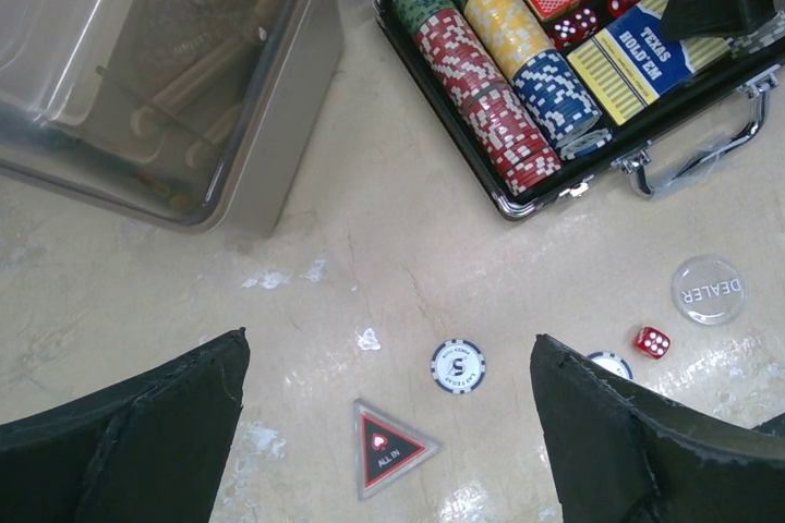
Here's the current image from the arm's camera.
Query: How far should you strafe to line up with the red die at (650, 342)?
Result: 17.4 centimetres right
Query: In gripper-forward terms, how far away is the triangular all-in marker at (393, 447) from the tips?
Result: 4.7 centimetres
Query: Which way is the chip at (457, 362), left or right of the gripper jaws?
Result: right
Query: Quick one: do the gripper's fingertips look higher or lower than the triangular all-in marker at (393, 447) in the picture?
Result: higher
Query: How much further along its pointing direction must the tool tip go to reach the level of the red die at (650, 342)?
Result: 9.7 centimetres
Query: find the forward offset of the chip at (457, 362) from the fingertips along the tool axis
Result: 9.8 centimetres
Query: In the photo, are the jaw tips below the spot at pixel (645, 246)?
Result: yes
